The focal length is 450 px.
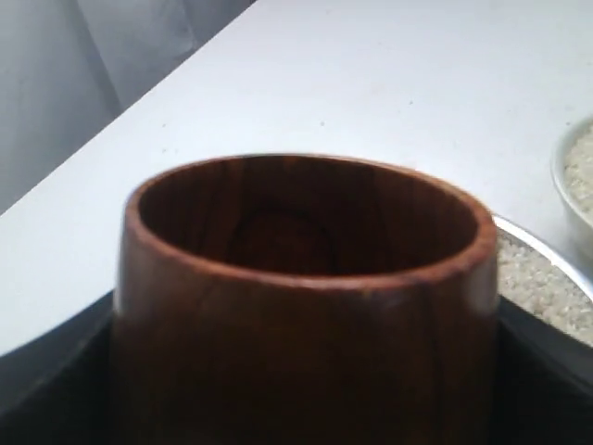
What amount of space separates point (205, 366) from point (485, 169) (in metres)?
0.30

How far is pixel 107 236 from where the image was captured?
0.34 meters

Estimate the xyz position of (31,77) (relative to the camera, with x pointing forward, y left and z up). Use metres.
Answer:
(0.569, 0.325, 0.153)

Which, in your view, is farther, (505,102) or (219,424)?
(505,102)

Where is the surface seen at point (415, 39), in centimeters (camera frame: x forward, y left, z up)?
(46.6, -12.3, 16.4)

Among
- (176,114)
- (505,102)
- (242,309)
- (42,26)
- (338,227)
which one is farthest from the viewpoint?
(42,26)

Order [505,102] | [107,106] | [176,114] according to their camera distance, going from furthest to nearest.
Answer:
[107,106] → [176,114] → [505,102]

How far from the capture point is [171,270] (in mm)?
66

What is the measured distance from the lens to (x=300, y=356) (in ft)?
0.20

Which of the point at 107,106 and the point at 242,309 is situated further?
the point at 107,106

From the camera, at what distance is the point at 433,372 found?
68 mm

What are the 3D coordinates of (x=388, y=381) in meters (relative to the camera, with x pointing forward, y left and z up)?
(0.065, -0.013, -0.025)

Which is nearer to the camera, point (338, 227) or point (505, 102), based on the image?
point (338, 227)

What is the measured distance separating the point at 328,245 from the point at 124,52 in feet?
2.01

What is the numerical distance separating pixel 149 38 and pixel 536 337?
0.67 metres

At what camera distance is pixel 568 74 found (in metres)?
0.38

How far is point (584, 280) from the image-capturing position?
212mm

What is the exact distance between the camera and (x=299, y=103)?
42.3cm

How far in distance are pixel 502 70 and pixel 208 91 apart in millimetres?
277

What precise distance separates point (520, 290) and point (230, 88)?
1.108ft

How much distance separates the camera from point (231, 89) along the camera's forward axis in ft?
1.51

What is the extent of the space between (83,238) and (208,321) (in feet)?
1.05

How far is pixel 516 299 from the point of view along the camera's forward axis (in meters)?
0.22
